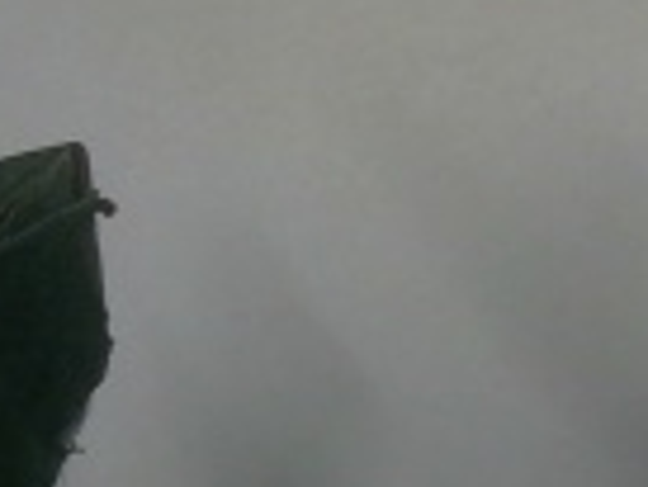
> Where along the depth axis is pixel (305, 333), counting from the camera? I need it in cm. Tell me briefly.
Pixel (305, 333) lies at roughly 15 centimetres from the camera.
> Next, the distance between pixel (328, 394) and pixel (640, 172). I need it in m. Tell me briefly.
Between pixel (328, 394) and pixel (640, 172), the distance is 0.06 metres.
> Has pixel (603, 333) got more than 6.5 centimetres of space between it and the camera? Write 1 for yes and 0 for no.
1
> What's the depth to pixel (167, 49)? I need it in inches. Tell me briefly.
Pixel (167, 49) has a depth from the camera of 7 inches.
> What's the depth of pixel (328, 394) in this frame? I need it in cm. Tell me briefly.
Looking through the camera, pixel (328, 394) is about 15 centimetres away.
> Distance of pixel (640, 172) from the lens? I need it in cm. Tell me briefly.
The depth of pixel (640, 172) is 16 centimetres.
